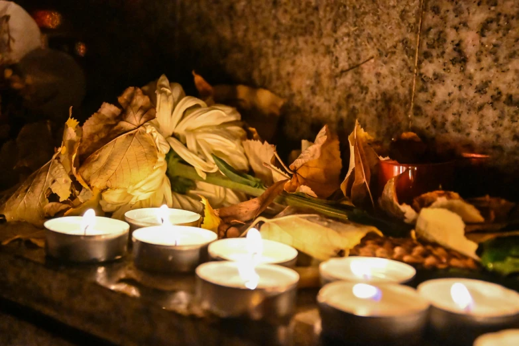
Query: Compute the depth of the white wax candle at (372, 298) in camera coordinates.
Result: 28.1 cm
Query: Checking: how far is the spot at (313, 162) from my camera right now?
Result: 36.0 cm
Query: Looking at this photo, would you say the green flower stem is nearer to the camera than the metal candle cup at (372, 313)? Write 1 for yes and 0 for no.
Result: 0
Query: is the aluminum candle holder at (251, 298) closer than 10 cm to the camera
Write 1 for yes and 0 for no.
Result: 0
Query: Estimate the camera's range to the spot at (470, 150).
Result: 36.0 cm
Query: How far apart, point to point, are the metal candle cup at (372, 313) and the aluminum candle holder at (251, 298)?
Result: 4.5 cm
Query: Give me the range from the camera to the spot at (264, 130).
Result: 42.7 cm
